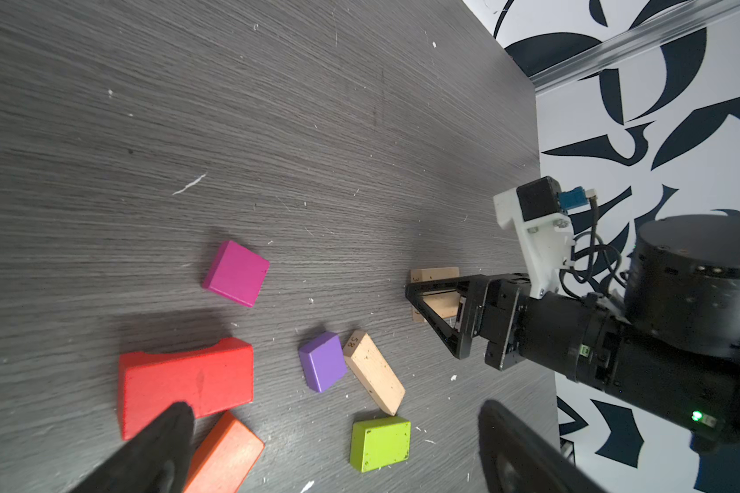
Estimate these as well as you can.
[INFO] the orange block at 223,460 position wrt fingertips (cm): 6.0 left; 8.6 down; 3.8 forward
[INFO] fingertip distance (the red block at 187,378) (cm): 8.8
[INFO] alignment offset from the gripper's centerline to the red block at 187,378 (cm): 7.0 left; 3.0 down
